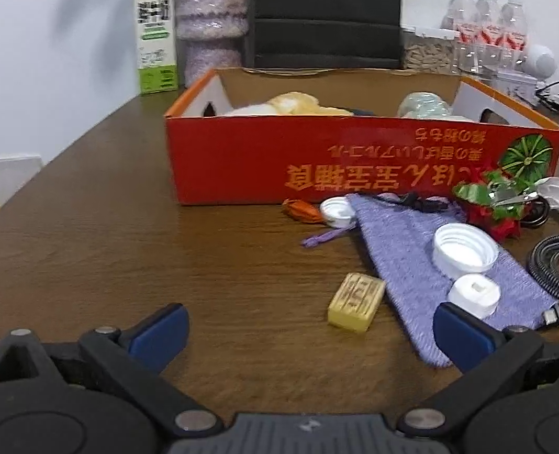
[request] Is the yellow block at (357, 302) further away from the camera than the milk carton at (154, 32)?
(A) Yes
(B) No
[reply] (B)
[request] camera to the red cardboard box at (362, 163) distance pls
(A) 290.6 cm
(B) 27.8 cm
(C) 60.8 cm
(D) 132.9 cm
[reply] (B)
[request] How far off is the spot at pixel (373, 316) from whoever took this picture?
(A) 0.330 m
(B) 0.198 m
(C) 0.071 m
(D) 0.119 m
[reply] (B)
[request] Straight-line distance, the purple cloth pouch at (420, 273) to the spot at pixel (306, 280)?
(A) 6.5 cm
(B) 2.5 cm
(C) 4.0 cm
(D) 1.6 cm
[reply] (A)
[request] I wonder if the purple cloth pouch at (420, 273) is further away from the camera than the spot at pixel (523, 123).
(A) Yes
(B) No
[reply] (B)
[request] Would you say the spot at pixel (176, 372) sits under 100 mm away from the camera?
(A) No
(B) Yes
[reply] (A)
